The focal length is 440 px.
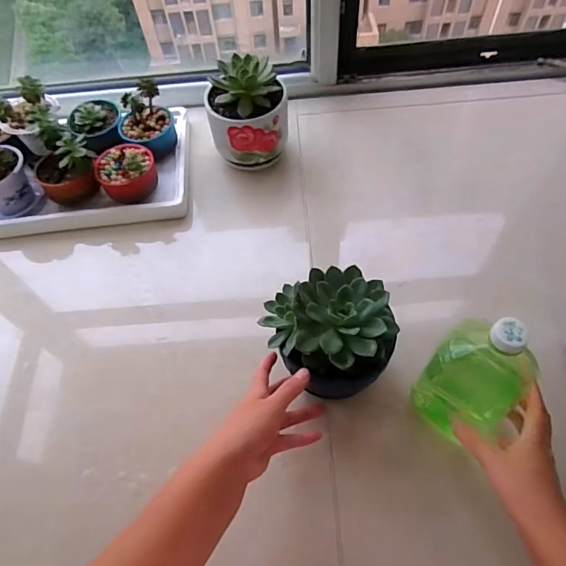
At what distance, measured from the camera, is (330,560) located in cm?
49.0

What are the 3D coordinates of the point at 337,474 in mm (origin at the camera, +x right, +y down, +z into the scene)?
(66, 233, 538)

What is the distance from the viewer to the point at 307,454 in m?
0.543

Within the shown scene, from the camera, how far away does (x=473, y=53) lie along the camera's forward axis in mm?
919

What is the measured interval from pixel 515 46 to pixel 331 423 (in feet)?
3.089

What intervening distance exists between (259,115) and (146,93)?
211mm

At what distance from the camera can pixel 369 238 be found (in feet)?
2.303

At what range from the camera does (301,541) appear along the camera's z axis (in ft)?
1.669

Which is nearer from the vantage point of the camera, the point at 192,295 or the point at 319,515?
the point at 319,515

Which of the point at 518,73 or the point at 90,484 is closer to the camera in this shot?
the point at 90,484

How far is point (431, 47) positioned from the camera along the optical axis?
2.957ft

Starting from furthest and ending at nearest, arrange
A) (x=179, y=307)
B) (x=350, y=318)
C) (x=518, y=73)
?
(x=518, y=73) > (x=179, y=307) > (x=350, y=318)

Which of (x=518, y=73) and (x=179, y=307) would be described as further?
(x=518, y=73)

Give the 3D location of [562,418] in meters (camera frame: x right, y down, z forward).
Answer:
(0.374, 0.181, 0.590)

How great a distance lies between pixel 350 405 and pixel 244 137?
0.445 m

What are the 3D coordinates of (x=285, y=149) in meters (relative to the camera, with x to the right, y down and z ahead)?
(0.005, -0.249, 0.824)

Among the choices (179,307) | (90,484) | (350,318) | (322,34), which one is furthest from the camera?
(322,34)

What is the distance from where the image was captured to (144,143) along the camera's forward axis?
75.7 centimetres

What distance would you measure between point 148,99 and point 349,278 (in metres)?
0.501

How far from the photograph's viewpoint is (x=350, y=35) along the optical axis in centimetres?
85.1

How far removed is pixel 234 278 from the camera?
0.709 meters

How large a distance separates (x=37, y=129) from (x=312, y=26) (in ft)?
1.668

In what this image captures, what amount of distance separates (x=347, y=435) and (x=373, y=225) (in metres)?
0.326
